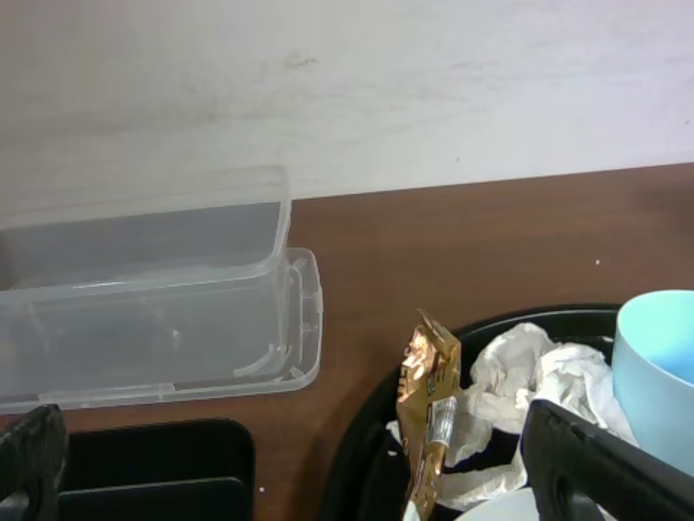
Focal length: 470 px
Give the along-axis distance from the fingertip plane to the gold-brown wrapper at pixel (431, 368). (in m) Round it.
0.15 meters or so.

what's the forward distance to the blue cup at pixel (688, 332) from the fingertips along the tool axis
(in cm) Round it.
13 centimeters forward.

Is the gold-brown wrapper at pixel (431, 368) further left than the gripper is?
No.

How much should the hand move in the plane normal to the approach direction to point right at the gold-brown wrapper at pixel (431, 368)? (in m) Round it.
It's 0.08 meters right and 0.11 meters down.

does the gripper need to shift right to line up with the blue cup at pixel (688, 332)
Yes.

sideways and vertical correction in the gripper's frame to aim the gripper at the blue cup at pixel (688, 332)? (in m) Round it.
The gripper should go 0.20 meters right and 0.07 meters down.

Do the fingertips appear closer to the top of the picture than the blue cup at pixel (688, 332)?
No.

